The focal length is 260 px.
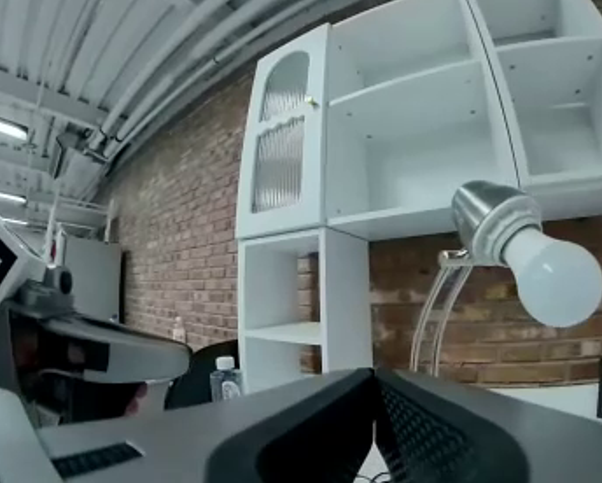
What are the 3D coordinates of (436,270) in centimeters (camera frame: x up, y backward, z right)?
(-8.4, -68.4, 38.3)

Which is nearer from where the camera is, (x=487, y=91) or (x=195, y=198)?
(x=487, y=91)

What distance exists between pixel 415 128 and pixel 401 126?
0.140 feet

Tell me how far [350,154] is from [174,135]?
6.133 ft

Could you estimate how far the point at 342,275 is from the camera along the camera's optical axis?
619 mm

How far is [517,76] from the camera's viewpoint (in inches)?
15.79

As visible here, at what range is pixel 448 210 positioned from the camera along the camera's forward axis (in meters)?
0.441

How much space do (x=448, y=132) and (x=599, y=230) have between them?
509 millimetres

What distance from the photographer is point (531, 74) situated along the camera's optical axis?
38.3 cm

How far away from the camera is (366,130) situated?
28.79 inches

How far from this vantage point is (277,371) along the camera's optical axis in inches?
30.12

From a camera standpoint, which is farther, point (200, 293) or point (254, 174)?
point (200, 293)

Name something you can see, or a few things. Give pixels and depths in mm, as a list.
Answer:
- bulb (553, 277): 92 mm

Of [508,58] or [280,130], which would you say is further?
[280,130]

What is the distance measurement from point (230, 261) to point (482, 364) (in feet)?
3.671

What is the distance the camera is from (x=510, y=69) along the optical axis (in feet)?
1.281

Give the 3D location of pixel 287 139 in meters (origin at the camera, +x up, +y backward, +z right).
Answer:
(0.272, -0.700, -0.043)

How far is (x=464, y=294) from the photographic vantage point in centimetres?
62.3
